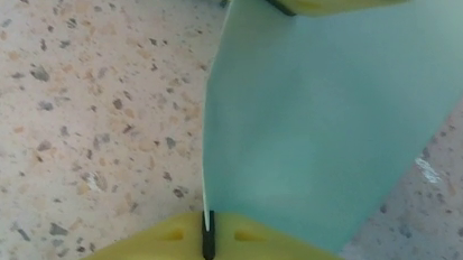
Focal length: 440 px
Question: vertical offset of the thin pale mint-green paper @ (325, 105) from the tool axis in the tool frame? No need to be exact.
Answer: Up: 1 centimeter.

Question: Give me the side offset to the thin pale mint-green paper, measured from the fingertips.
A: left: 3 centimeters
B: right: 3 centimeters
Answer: B

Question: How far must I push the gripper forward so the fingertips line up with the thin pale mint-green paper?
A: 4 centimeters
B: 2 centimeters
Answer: A

